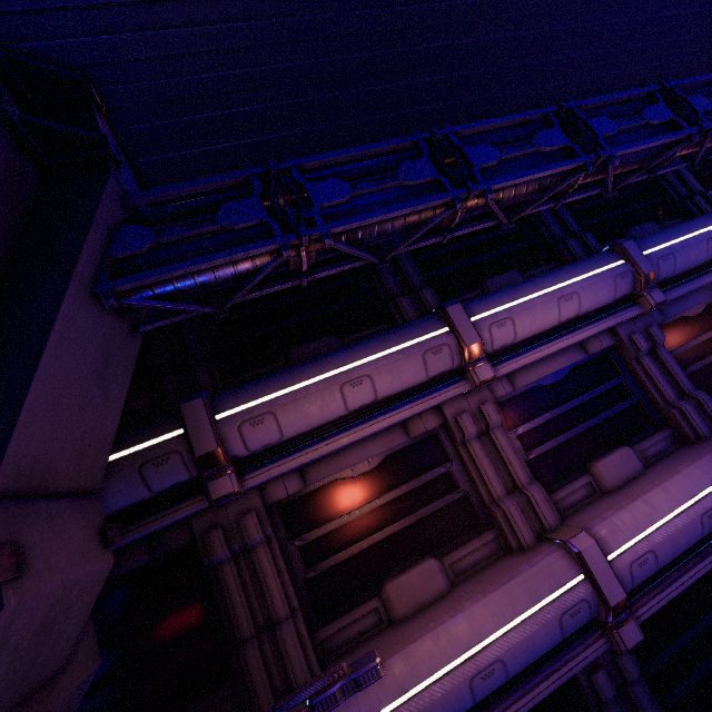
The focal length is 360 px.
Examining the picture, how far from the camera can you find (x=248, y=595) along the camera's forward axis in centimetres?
585

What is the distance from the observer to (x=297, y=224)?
461 centimetres

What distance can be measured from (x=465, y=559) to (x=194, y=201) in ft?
24.1

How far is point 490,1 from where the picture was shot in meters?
5.42

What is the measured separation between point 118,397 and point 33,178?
249cm

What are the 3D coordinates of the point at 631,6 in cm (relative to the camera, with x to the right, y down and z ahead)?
(509, -647, 658)

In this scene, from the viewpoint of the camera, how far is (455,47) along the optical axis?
5863mm

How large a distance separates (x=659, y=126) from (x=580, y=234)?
3.03 metres

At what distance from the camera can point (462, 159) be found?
223 inches

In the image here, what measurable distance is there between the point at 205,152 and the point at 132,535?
6.05 metres

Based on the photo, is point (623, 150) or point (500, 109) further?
point (500, 109)

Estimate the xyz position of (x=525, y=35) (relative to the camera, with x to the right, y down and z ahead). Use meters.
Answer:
(2.96, -5.59, 6.20)

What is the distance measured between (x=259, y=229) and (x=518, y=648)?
704cm

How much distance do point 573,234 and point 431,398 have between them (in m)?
6.57

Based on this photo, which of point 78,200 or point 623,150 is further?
point 623,150

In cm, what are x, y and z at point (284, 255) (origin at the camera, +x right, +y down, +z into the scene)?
(-86, -120, 424)

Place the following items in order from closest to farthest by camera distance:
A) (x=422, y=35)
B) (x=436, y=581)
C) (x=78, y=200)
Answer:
(x=78, y=200)
(x=422, y=35)
(x=436, y=581)

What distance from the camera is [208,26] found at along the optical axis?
4281 mm

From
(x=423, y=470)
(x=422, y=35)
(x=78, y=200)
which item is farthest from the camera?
(x=423, y=470)

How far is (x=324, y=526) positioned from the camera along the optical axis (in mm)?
6590

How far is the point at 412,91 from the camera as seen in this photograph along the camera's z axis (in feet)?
20.6

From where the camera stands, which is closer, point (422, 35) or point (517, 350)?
point (422, 35)

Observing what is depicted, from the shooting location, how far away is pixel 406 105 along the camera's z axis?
21.3ft
